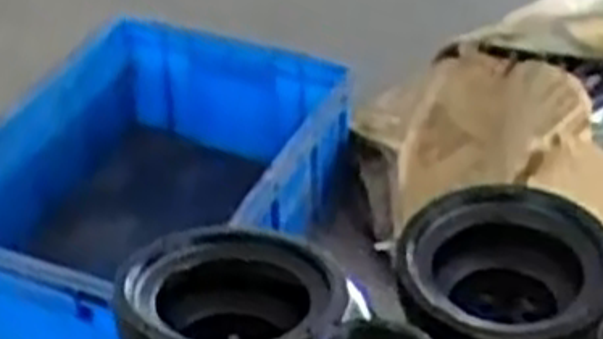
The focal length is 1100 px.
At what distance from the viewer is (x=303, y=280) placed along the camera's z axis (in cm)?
71.8

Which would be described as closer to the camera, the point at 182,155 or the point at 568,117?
the point at 568,117

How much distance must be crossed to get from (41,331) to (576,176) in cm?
51.0

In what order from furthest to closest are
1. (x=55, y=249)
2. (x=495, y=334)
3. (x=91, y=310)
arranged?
(x=55, y=249) → (x=91, y=310) → (x=495, y=334)

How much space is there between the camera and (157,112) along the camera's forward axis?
1.20m

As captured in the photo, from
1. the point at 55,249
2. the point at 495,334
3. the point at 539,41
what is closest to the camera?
the point at 495,334

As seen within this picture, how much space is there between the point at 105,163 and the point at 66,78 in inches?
3.88

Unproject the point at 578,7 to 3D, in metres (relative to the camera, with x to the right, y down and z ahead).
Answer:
(0.291, -0.171, 1.155)

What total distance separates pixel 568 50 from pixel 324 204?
33.4 cm

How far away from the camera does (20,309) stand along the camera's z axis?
0.93 metres

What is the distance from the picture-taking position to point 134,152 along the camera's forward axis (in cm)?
119.1

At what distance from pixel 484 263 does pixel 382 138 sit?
398 millimetres

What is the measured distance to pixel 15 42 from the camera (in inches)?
59.55

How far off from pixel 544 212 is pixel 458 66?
0.47 metres

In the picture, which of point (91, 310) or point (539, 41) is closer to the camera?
point (91, 310)

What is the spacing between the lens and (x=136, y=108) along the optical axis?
3.921 feet

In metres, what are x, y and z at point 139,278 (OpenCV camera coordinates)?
(-0.101, 0.068, 0.690)

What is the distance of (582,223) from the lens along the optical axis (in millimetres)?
722

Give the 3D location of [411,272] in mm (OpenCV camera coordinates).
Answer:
(69, 64, 680)

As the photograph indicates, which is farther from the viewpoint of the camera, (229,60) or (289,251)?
(229,60)

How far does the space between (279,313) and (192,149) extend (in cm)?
51.7

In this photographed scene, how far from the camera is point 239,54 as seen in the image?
3.791 feet

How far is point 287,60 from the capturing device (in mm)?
1145
